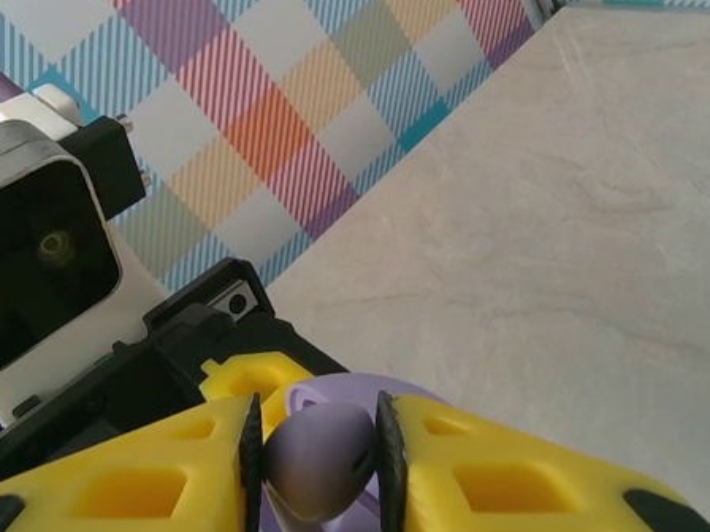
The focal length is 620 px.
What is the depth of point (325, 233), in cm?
75.3
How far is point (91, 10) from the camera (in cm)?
63.1
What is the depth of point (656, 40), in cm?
65.9
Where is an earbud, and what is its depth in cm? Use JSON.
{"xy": [319, 453], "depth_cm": 8.3}
